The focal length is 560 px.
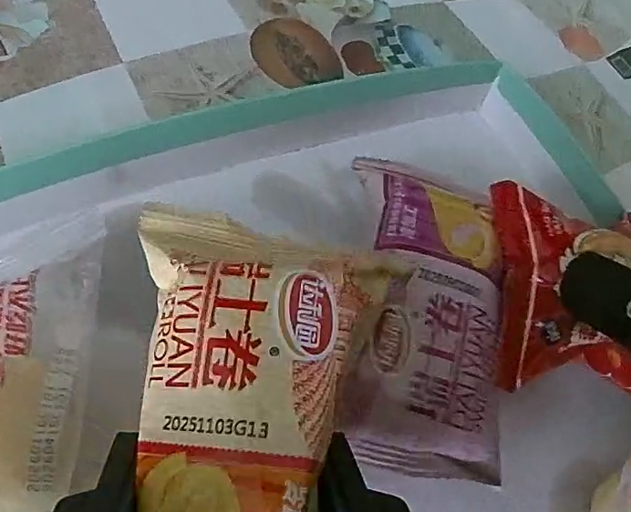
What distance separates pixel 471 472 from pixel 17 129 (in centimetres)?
20.7

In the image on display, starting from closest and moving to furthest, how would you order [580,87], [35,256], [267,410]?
[267,410]
[35,256]
[580,87]

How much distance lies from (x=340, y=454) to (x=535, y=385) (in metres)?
0.109

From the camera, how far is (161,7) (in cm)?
24.9

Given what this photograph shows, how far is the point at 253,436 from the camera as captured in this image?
9.5cm

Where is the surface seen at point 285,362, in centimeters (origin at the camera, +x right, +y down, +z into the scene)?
(-0.5, 2.0, 10.2)

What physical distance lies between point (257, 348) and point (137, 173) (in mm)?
110

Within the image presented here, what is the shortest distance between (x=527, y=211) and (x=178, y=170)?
0.120 metres

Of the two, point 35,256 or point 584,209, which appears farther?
point 584,209

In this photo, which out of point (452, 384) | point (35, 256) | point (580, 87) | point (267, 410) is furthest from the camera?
point (580, 87)

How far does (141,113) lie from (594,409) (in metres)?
0.211

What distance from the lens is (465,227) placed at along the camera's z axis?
0.169m

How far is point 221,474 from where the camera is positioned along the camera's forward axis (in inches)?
3.62

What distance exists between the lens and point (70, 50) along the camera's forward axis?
226 millimetres

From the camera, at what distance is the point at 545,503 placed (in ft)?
0.539

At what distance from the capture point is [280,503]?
3.59 inches

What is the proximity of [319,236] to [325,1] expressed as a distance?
5.86 inches

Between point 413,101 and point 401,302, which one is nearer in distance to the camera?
point 401,302

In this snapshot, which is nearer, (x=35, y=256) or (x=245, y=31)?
(x=35, y=256)

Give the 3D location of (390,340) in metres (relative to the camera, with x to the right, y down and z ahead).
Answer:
(0.020, 0.022, 0.146)

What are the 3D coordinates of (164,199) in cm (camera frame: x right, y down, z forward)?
(-5.3, -2.0, 19.3)

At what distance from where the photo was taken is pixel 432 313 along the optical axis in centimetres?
15.1

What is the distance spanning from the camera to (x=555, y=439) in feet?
0.579
